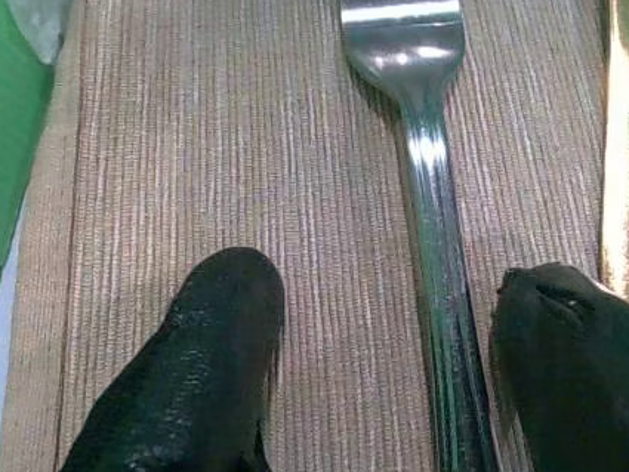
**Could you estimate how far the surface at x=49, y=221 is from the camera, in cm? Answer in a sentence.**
Relative to the camera, the surface at x=49, y=221 sits at a depth of 12.3 cm.

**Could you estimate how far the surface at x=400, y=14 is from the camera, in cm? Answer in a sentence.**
Relative to the camera, the surface at x=400, y=14 sits at a depth of 12.4 cm.

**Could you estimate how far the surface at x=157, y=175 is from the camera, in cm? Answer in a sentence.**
Relative to the camera, the surface at x=157, y=175 sits at a depth of 12.5 cm.

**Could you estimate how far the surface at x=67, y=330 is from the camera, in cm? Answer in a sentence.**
Relative to the camera, the surface at x=67, y=330 sits at a depth of 11.5 cm.

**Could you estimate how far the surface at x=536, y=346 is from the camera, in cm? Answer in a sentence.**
Relative to the camera, the surface at x=536, y=346 sits at a depth of 8.5 cm.

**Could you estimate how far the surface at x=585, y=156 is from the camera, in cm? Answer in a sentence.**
Relative to the camera, the surface at x=585, y=156 sits at a depth of 11.9 cm.

